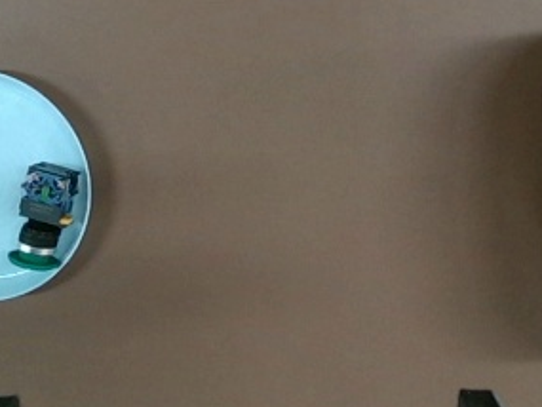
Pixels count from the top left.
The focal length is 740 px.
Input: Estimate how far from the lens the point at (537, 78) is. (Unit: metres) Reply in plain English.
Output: The point at (537, 78) appears at a camera distance of 0.546 metres.
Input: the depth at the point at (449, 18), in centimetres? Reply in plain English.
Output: The camera sees the point at (449, 18) at a depth of 54.1 centimetres.
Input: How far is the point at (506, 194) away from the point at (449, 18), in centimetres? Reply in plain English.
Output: The 3D distance between the point at (506, 194) and the point at (449, 18) comes to 14.3 centimetres.
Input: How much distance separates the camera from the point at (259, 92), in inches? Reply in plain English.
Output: Along the camera's viewing axis, the point at (259, 92) is 22.3 inches out.
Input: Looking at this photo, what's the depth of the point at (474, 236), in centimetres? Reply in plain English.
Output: From the viewpoint of this photo, the point at (474, 236) is 57.7 centimetres away.
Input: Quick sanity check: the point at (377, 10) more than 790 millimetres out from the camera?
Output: No
